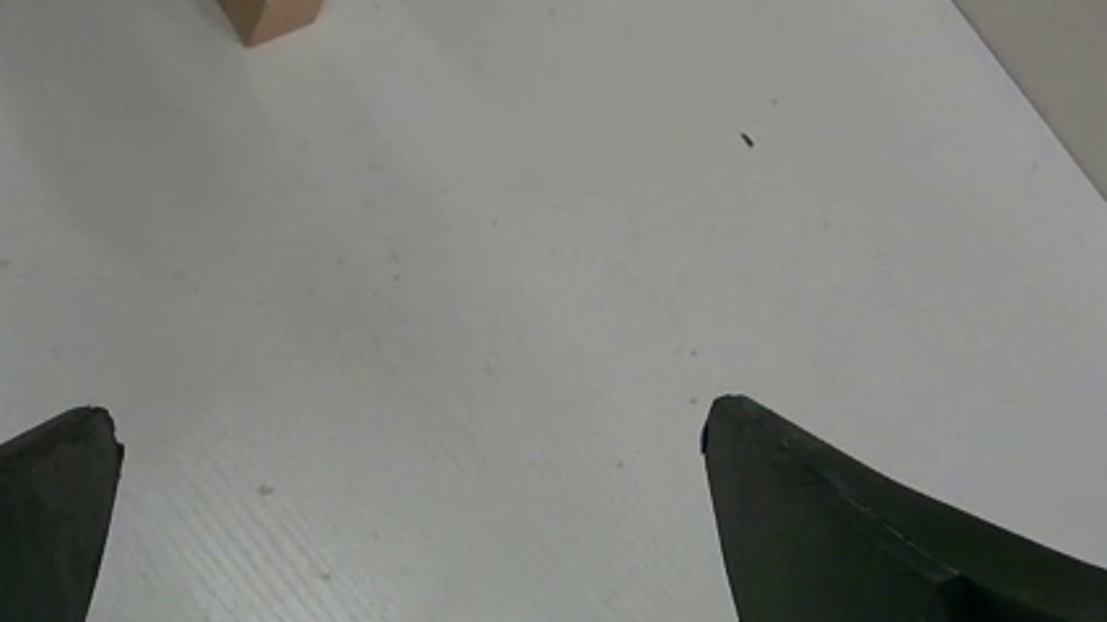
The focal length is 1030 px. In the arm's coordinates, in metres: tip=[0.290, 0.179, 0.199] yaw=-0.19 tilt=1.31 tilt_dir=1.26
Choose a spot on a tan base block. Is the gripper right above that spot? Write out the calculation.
Tan base block: pixel (260, 19)
Where the gripper would land: (188, 586)
Offset right in the image ≈ 0.003 m
Offset up in the image ≈ 0.186 m
Image right, in the arm's axes = (cos(yaw), sin(yaw)) = (cos(-0.19), sin(-0.19)) = (0.982, -0.189)
Image up, in the arm's axes = (-sin(yaw), cos(yaw)) = (0.189, 0.982)
Move = offset right · image right + offset up · image up = 0.003 · (0.982, -0.189) + 0.186 · (0.189, 0.982) = (0.038, 0.182) m
Goal = tip + move = (0.290, 0.179) + (0.038, 0.182) = (0.328, 0.361) m
Distance to move = √(0.038² + 0.182²) = 0.186 m
Lined up (within 0.02 m)? 0.186 ≥ 0.02, so no
